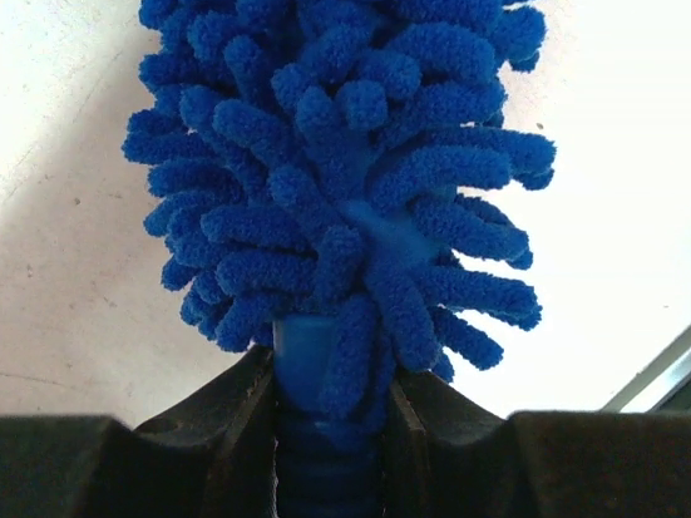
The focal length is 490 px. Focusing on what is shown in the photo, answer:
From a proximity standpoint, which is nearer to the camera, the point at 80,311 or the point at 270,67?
the point at 270,67

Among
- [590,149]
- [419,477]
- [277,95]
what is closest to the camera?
[419,477]

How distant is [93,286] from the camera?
0.638 feet

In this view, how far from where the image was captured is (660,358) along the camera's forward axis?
0.192 metres

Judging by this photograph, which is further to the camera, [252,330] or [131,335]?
[131,335]

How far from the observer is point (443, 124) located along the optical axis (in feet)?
0.332

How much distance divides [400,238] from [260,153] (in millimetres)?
34

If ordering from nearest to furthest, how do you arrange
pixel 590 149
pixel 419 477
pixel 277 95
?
pixel 419 477 → pixel 277 95 → pixel 590 149

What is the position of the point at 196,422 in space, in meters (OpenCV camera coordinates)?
(-0.023, 0.025, 0.075)

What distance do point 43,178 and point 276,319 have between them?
14.0 cm

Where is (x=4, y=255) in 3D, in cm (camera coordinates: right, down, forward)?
(-13.8, -0.2, 19.4)

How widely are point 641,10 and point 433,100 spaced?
13.3 centimetres

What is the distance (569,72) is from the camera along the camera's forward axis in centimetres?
18.3

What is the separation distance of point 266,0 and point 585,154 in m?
0.136

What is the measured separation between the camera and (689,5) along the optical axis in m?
0.179

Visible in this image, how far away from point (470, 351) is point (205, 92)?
0.082 m

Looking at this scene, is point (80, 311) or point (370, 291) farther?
point (80, 311)

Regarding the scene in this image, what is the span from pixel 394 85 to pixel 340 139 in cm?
1.4

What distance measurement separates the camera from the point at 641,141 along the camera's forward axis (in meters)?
0.184

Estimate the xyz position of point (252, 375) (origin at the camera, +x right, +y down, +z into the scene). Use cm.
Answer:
(-1.9, 2.4, 10.0)

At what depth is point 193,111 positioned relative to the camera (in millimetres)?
105

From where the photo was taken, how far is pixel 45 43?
18.6 cm

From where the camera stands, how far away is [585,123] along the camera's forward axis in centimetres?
18.4
